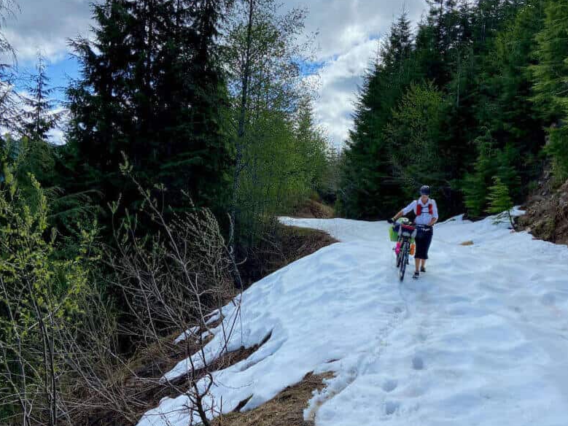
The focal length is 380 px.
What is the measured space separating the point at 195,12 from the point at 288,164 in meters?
7.35

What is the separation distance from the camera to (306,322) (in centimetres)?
671

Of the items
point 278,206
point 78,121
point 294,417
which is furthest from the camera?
point 278,206

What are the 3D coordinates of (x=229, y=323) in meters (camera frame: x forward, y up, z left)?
(8.54, -2.46, 1.20)

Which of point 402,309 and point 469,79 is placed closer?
point 402,309

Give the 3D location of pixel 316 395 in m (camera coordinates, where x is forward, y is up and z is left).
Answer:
(4.34, -2.11, -0.38)

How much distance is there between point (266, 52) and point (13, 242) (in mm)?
13308

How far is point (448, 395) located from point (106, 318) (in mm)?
6592

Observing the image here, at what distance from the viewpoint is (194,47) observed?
15457mm

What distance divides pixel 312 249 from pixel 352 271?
9510 millimetres

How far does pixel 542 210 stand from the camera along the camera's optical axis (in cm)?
1262

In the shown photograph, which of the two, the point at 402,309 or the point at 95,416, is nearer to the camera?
the point at 402,309

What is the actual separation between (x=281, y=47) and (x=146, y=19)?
5373mm

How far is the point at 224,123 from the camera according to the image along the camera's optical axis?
15.3 meters

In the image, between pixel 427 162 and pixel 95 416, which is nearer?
pixel 95 416

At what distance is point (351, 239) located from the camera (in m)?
17.5

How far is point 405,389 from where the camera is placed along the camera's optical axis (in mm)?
4089

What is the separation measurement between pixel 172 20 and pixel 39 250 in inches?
583

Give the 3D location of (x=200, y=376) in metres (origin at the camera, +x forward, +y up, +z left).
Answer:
(7.08, -3.01, 1.52)

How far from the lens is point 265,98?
15451 millimetres

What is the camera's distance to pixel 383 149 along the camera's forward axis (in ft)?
82.8

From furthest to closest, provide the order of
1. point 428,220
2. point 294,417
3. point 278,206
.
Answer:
1. point 278,206
2. point 428,220
3. point 294,417

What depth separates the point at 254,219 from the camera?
17.6 metres
